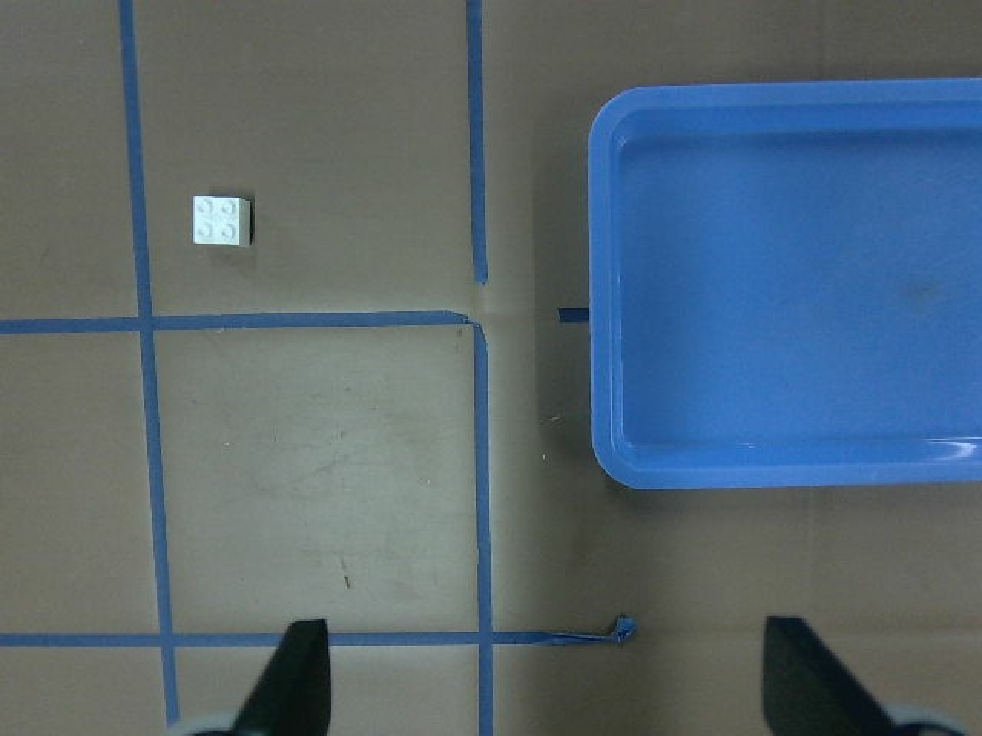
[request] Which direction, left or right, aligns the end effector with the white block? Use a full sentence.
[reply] To line up with the white block, the gripper must shift left.
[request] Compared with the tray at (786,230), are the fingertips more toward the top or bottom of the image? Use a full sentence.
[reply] The fingertips are closer to the bottom edge than the tray at (786,230).
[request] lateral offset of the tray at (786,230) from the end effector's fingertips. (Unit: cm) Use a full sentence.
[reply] The side offset from the fingertips to the tray works out to 18.7 cm right.
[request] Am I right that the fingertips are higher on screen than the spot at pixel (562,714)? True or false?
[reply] True.
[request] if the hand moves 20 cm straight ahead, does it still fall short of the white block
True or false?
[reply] true
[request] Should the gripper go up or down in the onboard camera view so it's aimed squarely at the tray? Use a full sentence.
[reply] To point right at the tray, the image-frame shift for the gripper is up.
